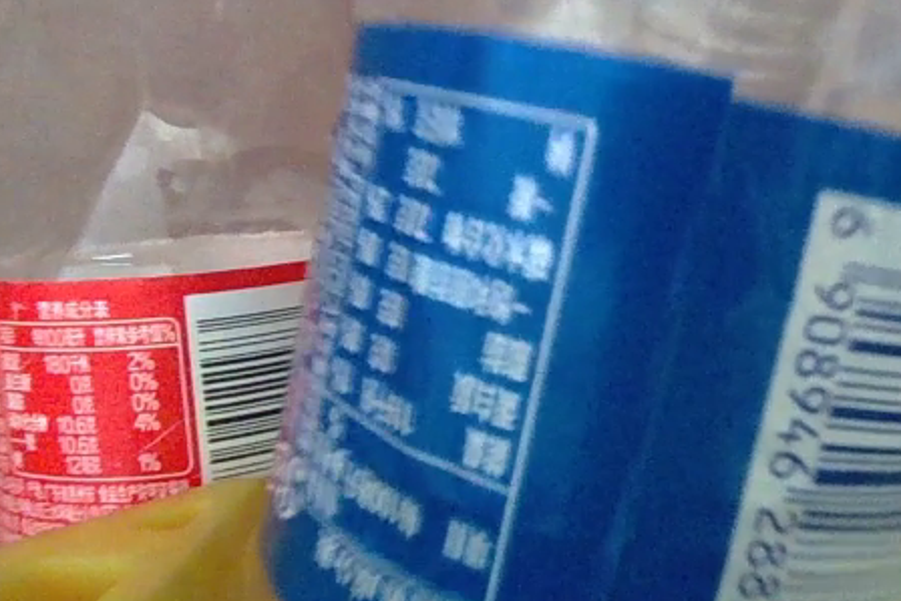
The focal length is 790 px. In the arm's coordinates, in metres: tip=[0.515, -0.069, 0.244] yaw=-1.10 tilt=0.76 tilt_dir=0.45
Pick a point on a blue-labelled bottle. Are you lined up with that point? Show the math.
Blue-labelled bottle: at (566, 356)
Where the gripper would land, going straight down: (552, 519)
Gap right in the picture ≈ 0.001 m
Gap up in the picture ≈ 0.012 m
Picture right, in the arm's axes = (cos(yaw), sin(yaw)) = (cos(-1.10), sin(-1.10)) = (0.454, -0.891)
Picture up, in the arm's axes = (-sin(yaw), cos(yaw)) = (0.891, 0.454)
Move = gap right × picture right + gap up × picture up = 0.001 × (0.454, -0.891) + 0.012 × (0.891, 0.454) = (0.011, 0.005) m
Target = tip + move = (0.515, -0.069) + (0.011, 0.005) = (0.526, -0.064) m
Distance to move = √(0.011² + 0.005²) = 0.012 m
Lined up (within 0.02 m)? 0.012 < 0.02, so yes
